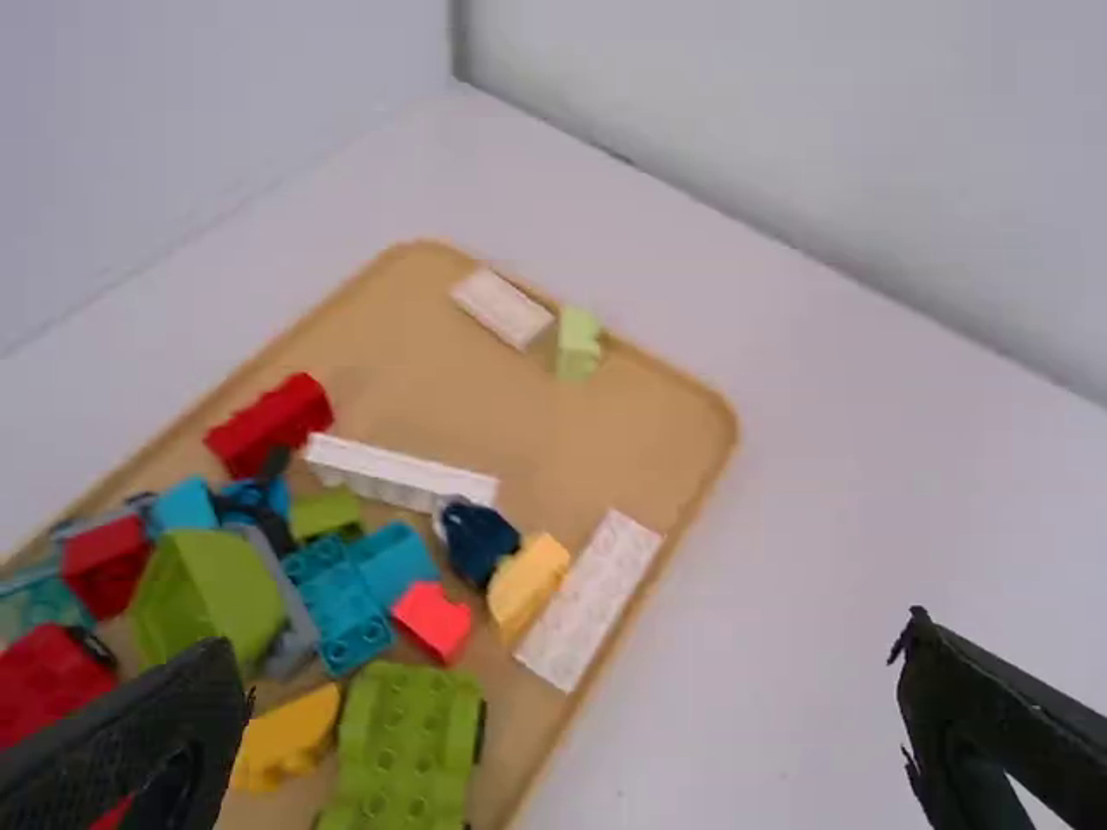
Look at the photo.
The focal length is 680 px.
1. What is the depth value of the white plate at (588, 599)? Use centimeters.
34.0 cm
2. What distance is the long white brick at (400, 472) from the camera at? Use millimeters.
333 mm
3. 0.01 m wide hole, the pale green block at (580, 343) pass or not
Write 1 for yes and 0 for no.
0
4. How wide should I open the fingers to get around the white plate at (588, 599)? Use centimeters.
3.3 cm
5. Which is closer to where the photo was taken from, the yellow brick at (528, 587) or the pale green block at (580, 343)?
The yellow brick
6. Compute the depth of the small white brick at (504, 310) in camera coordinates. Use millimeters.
438 mm
